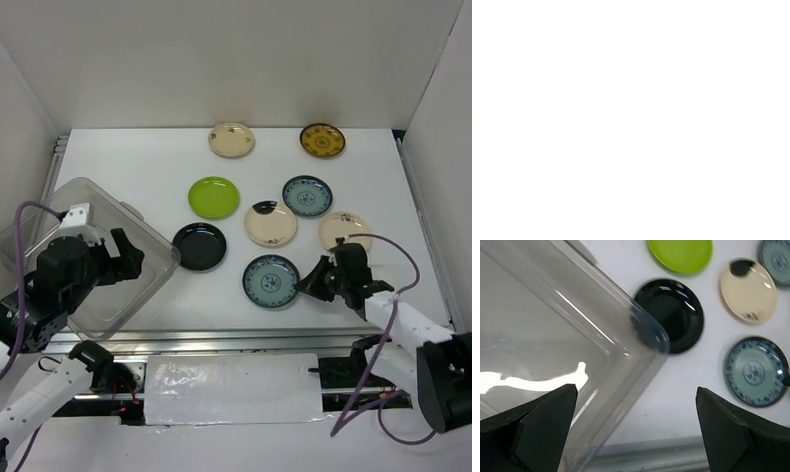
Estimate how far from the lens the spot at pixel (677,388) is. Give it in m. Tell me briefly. Roughly 0.415m.
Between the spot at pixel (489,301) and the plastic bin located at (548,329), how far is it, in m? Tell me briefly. approx 0.097m
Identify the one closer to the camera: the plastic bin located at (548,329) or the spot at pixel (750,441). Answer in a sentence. It's the spot at pixel (750,441).
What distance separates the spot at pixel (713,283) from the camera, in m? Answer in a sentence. The spot at pixel (713,283) sits about 0.482m away.
